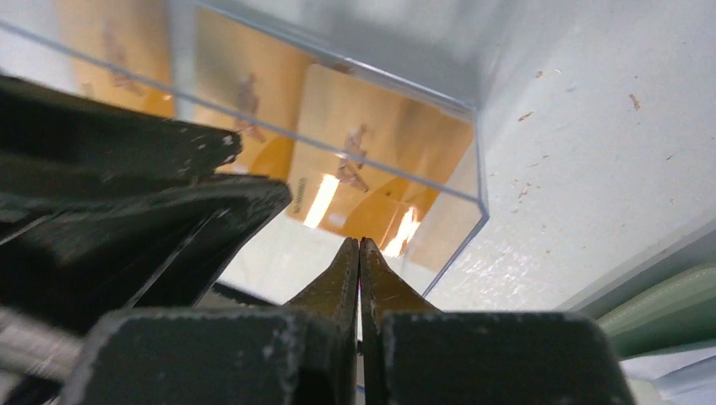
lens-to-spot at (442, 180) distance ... 16.0 cm
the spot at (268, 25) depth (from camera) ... 14.6 cm
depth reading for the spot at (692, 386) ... 22.3 cm
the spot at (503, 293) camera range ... 21.8 cm
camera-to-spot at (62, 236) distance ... 9.1 cm
